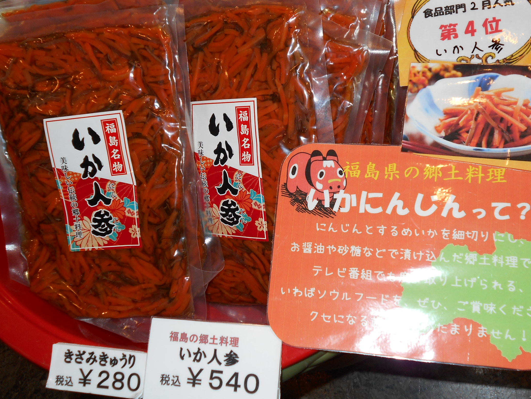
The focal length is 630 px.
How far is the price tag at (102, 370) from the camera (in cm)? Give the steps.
Edges: (50, 365), (144, 376)
Real size ≈ 7.4 cm
Apparent size = √((144 - 50)² + (376 - 365)²) = 95 px
Depth = focal length · real size / apparent size = 630 · 7.4 / 95 = 49.1 cm
